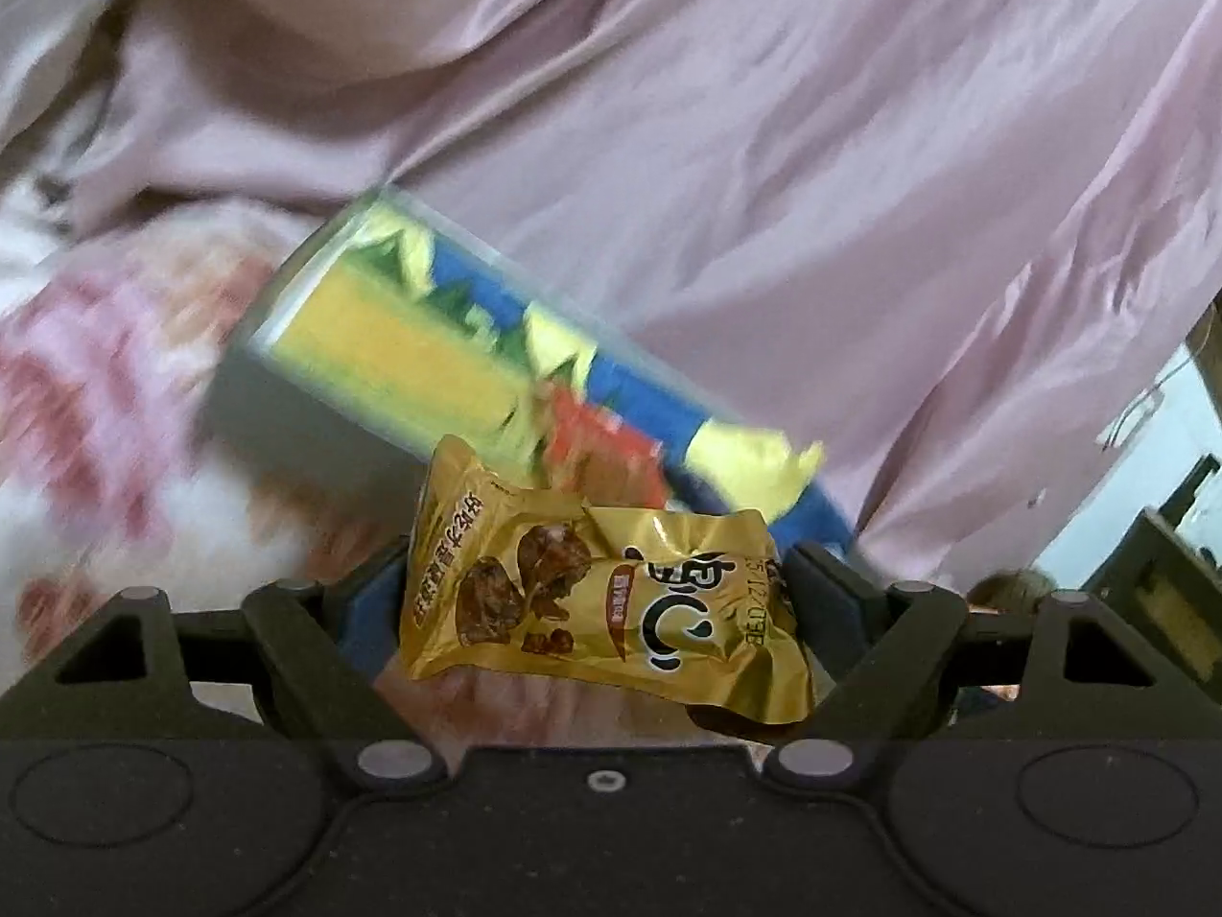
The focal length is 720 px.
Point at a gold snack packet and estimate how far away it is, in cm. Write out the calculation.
Pixel: (590, 607)
Edges: (409, 553), (794, 616)
Size in the image = √((794 − 409)² + (616 − 553)²) = 390 px
Actual size ≈ 7.8 cm
Distance = focal length × actual size ÷ size in the image = 720 × 7.8 ÷ 390 = 14.4 cm
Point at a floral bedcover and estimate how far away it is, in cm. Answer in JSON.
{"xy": [53, 411], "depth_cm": 19.1}
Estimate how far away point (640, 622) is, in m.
0.130
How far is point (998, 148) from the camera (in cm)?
52.3
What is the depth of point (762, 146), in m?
0.542
